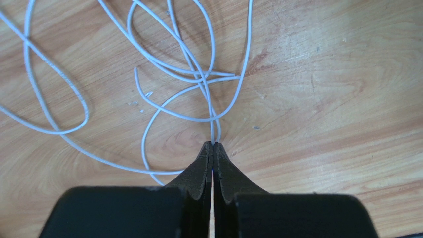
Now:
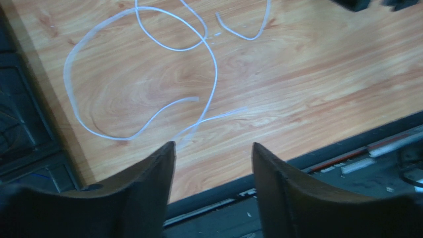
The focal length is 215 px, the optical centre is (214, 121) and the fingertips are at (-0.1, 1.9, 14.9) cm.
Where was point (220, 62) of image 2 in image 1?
[163, 140]
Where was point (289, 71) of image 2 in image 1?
[297, 148]
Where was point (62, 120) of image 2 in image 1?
out of view
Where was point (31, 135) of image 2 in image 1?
out of view
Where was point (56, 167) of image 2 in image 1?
out of view
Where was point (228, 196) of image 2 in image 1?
out of view
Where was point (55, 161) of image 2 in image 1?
out of view
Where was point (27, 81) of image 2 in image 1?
out of view
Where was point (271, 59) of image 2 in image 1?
[261, 131]
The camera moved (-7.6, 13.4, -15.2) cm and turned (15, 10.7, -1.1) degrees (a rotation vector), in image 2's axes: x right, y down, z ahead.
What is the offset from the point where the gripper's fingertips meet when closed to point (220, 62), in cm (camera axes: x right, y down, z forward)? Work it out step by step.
In image 1: (163, 140)
Lens distortion: small
With the camera's turn undone = (163, 140) rotated by (-15, -10.7, 1.1) degrees = (112, 202)
Shift in y = 202 - 62 = 140 px
Pixels from centre = 202 - 121 = 81 px
Depth = (focal length * move down - pixels from centre * move ahead) / shift = (215 * 13.4 - 81 * (-15.2)) / 140 = (2881 - (-1231.2)) / 140 = 4112.2 / 140 = 29.4 cm
Right of the camera = (x - centre x) * depth / focal length = (220 - 214) * 29.4 / 215 = 0.8 cm
Down from the camera = (y - centre y) * depth / focal length = (62 - 121) * 29.4 / 215 = -8.1 cm
From the fingertips = (right, down, depth) - fingertips = (0.8, -8.1, 29.4) - (-0.1, 1.9, 14.9) = (0.9, -10.0, 14.5) cm
Between the fingers? no
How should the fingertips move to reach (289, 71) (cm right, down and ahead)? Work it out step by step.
In image 1: (297, 148)
Lens distortion: small
With the camera's turn undone = (297, 148) rotated by (-15, -10.7, 1.1) degrees = (256, 207)
Shift in y = 207 - 71 = 136 px
Pixels from centre = 207 - 121 = 86 px
Depth = (focal length * move down - pixels from centre * move ahead) / shift = (215 * 13.4 - 86 * (-15.2)) / 136 = (2881 - (-1307.2)) / 136 = 4188.2 / 136 = 30.8 cm
Right of the camera = (x - centre x) * depth / focal length = (289 - 214) * 30.8 / 215 = 10.7 cm
Down from the camera = (y - centre y) * depth / focal length = (71 - 121) * 30.8 / 215 = -7.2 cm
From the fingertips = (right, down, depth) - fingertips = (10.7, -7.2, 30.8) - (-0.1, 1.9, 14.9) = (10.8, -9.1, 15.9) cm
Between the fingers? no
